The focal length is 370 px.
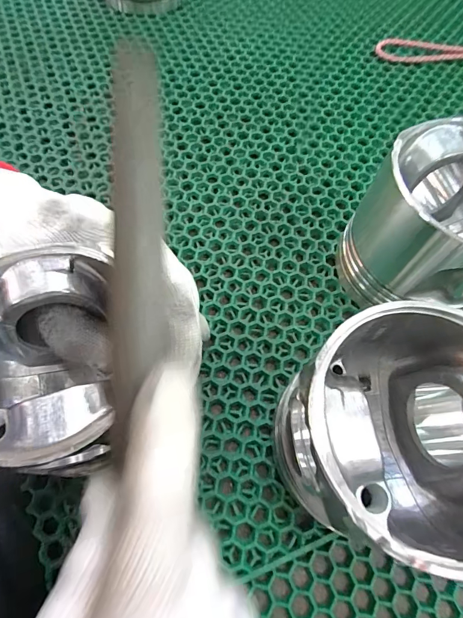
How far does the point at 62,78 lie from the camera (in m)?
0.337

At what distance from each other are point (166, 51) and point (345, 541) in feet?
1.389

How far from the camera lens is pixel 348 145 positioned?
12.55 inches

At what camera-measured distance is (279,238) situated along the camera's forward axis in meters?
0.273

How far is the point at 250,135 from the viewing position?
31.6 cm

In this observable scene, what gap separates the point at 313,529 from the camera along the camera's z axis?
196 mm

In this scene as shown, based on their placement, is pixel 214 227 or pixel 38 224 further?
pixel 214 227

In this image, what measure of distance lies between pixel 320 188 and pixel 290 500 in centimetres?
22.2

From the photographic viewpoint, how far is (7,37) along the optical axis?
14.08 inches

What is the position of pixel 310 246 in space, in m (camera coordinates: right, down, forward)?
(0.057, -0.045, 0.271)

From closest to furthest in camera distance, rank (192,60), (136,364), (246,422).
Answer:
(136,364)
(246,422)
(192,60)

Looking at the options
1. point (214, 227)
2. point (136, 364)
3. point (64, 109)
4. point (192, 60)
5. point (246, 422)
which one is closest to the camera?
point (136, 364)

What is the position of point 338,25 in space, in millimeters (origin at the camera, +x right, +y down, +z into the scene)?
(167, -446, 596)

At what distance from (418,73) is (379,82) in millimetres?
42

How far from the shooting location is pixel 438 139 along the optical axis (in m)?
0.207

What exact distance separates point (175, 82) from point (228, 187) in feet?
0.432

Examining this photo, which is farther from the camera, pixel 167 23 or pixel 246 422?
pixel 167 23

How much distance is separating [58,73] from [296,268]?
291 mm

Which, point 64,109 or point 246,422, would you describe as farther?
point 64,109

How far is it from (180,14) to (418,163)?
325mm

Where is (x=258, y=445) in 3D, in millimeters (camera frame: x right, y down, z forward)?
(15, 79, 214)

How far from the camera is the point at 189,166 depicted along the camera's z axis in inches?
11.74

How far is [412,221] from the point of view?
8.11 inches
